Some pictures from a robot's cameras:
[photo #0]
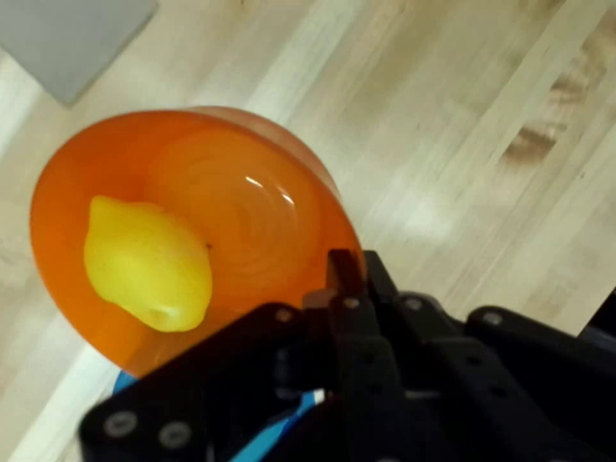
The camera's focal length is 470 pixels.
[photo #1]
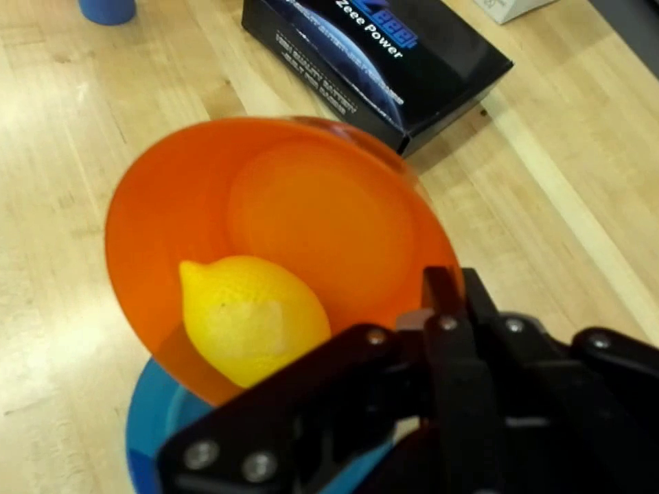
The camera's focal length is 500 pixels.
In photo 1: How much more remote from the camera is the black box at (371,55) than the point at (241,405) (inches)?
10.8
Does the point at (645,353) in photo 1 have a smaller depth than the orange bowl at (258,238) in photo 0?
Yes.
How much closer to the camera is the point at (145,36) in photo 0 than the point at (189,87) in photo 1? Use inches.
4.3
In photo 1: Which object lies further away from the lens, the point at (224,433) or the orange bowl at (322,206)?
orange bowl at (322,206)
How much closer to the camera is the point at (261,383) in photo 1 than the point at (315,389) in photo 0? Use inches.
0.9
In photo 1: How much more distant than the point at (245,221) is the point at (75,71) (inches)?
7.1
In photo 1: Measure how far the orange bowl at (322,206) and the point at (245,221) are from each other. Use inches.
1.2
